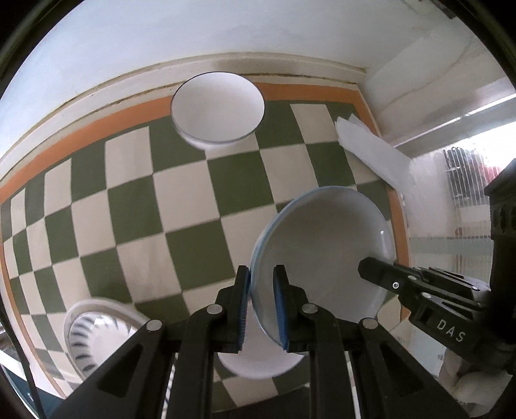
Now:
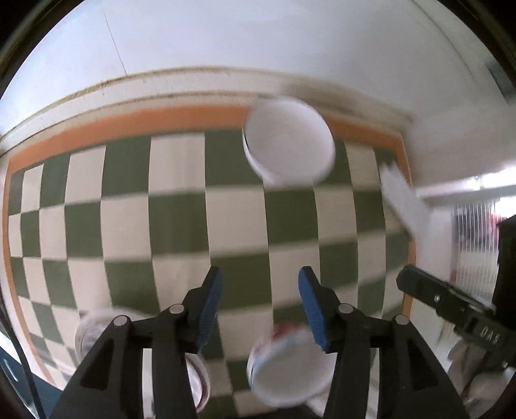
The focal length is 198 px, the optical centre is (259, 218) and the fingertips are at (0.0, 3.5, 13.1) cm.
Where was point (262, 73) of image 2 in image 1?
[190, 60]
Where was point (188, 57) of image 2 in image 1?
[123, 65]
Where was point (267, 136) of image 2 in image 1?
[195, 112]
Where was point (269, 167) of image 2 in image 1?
[202, 139]
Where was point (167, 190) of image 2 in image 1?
[121, 184]
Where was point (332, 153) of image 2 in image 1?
[263, 110]
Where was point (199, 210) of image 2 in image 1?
[150, 195]
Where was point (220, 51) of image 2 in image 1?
[147, 51]
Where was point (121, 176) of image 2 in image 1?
[84, 180]
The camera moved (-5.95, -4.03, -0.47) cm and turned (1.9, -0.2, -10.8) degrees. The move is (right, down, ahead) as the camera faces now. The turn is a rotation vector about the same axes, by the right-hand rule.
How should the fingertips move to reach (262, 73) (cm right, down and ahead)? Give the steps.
In image 1: (190, 60)
Lens distortion: too large to triangulate
Depth by eye: about 23.0 cm
Right of the camera: about 0.3 cm
Down from the camera: about -20.9 cm
Offset = (right, down, depth) - fingertips = (0.3, -20.9, 23.0) - (0.0, 3.5, 13.1) = (0.3, -24.4, 9.9) cm
Is that point where the fingertips would close? no
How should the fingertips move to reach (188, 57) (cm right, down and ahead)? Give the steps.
In image 1: (123, 65)
Lens distortion: too large to triangulate
Depth by eye: about 18.0 cm
Right of the camera: about -9.2 cm
Down from the camera: about -20.8 cm
Offset = (right, down, depth) - fingertips = (-9.2, -20.8, 18.0) - (0.0, 3.5, 13.1) = (-9.2, -24.3, 4.9) cm
Is that point where the fingertips would close? no
